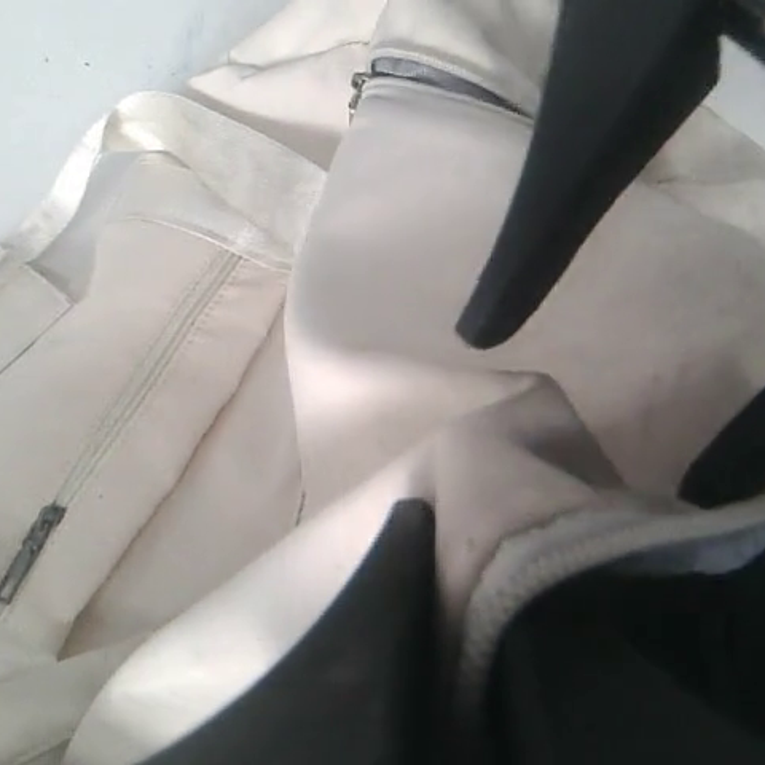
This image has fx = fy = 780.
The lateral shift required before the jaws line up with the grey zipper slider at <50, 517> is 16 cm left.
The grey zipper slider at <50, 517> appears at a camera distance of 32 cm.
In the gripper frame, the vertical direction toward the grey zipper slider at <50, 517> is down.
